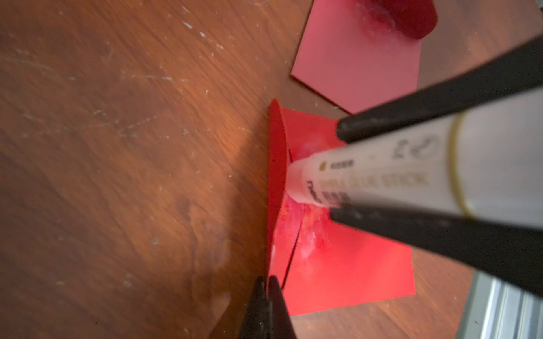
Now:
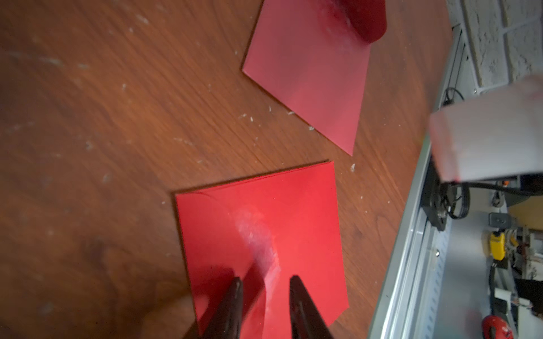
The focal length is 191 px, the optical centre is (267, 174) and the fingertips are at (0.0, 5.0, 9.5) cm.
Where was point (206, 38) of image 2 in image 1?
[263, 53]
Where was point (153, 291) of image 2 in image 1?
[221, 247]
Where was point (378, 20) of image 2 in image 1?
[427, 15]
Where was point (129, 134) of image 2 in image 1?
[209, 124]
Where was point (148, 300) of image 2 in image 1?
[217, 253]
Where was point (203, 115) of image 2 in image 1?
[260, 110]
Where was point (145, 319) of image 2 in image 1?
[213, 267]
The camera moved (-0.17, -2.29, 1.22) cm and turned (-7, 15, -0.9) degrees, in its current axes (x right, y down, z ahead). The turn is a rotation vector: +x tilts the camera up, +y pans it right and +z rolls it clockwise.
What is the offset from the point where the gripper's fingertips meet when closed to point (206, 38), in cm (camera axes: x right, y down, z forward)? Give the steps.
Match in image 1: (263, 53)
Lens distortion: small, but non-square pixels can throw off triangulation
Depth by eye ~ 9.3 cm
Right of the camera ~ -3.0 cm
Down from the camera ~ -6.3 cm
From the fingertips = (right, down, depth) - fingertips = (-3.0, -6.3, 9.3) - (0.0, 5.0, 9.5) = (-3.0, -11.3, -0.2) cm
Between the fingers? no
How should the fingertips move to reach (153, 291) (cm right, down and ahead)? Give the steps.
Match in image 1: (221, 247)
Lens distortion: small
Without the rotation = (221, 247) rotated by (7, -15, 0.9) degrees = (165, 226)
Disparity in y = 226 - 291 = -65 px
Pixels from centre = 226 - 174 = 52 px
Depth = (focal length * move down - pixels from centre * move ahead) / disparity = (191 * (-2.29) - 52 * 1.22) / (-65) = (-437.39 - 63.44) / (-65) = -500.83 / (-65) = 7.7 cm
Right of the camera ~ -4.6 cm
Down from the camera ~ 4.4 cm
From the fingertips = (right, down, depth) - fingertips = (-4.6, 4.4, 7.7) - (0.0, 5.0, 9.5) = (-4.6, -0.6, -1.8) cm
Between the fingers? maybe
